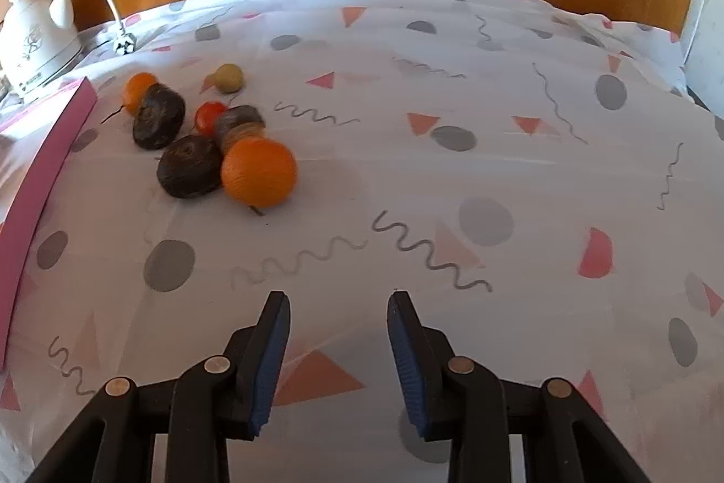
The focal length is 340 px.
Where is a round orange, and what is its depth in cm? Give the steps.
Pixel: (257, 172)
Endpoints: (223, 162), (295, 182)
Span in the image = sqrt((295 - 223)^2 + (182 - 162)^2) = 75 px
Real span: about 3.9 cm
Depth = focal length * real span / span in the image = 340 * 3.9 / 75 = 17.7 cm
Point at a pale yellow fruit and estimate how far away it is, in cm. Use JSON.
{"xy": [227, 78], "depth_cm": 25.6}
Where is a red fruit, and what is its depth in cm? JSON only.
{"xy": [206, 115], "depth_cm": 21.0}
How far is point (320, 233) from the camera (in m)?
0.171
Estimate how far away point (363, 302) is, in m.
0.145
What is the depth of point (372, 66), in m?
0.278
